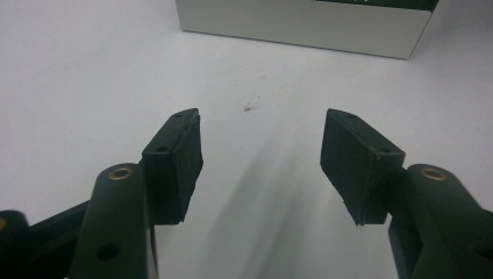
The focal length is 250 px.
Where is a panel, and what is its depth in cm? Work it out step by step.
Location: (302, 23)
Edges: (183, 29), (423, 29)
Span in pixels = 423 - 183 = 240 px
Real span ≈ 16.0 cm
Depth = focal length * real span / span in pixels = 250 * 16.0 / 240 = 16.7 cm
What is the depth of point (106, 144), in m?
0.149
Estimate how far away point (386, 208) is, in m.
0.073
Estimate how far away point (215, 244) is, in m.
0.116
